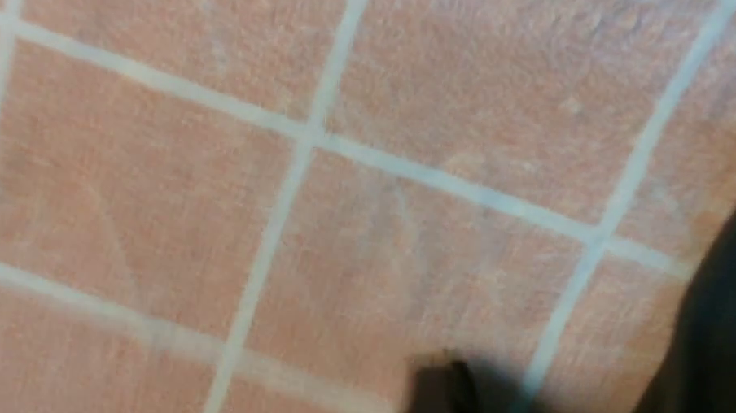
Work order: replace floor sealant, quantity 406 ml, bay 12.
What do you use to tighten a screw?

A screwdriver

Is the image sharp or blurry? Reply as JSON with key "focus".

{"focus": "blurry"}

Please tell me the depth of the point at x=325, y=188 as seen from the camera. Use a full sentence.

The photo places the point at x=325, y=188 at a depth of 11.5 centimetres.

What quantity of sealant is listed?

The listed quantity is 406 ml.

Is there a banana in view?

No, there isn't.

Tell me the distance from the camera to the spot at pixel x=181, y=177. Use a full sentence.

Seen from the camera, the spot at pixel x=181, y=177 lies at a depth of 11.6 centimetres.

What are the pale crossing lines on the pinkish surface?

Grid lines, like tile grout

